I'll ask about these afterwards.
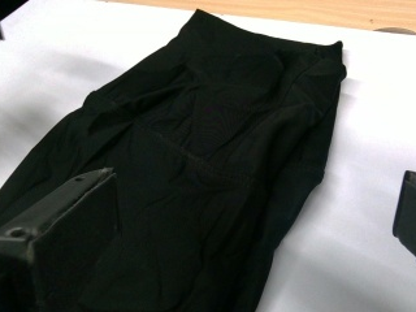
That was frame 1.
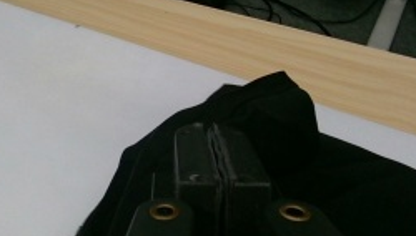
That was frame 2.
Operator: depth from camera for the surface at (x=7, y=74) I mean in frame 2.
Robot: 10.7 inches.
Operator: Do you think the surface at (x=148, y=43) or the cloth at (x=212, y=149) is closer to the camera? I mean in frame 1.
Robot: Closer: the cloth at (x=212, y=149)
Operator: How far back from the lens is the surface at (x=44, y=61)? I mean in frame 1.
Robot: Its depth is about 13.2 inches.
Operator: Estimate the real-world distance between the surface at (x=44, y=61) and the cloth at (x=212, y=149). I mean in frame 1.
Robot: Around 11.1 inches.
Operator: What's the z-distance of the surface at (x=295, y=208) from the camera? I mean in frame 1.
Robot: The depth is 5.1 inches.
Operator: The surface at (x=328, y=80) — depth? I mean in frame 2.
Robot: I'd estimate 11.3 inches.
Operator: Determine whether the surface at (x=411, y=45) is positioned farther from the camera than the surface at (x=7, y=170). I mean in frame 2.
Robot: Yep
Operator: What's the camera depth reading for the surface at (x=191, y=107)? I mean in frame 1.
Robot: Close to 7.2 inches.
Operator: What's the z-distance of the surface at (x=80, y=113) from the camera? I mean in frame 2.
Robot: Around 9.5 inches.
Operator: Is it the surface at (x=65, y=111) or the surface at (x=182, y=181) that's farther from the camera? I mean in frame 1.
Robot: The farther one is the surface at (x=65, y=111).
